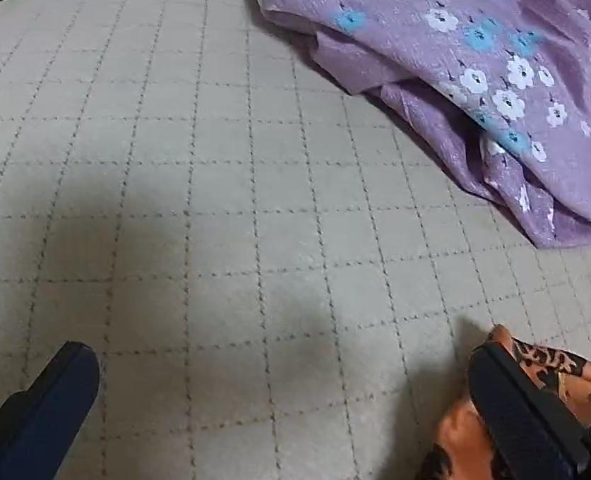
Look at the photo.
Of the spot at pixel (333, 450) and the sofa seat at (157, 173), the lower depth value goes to the spot at pixel (333, 450).
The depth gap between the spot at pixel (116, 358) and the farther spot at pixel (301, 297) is 5cm.
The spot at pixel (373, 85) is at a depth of 30cm.
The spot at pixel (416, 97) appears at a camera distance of 30cm.
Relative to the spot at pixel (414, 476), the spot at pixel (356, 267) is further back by 6cm.
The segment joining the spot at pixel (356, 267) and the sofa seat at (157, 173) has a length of 12cm.
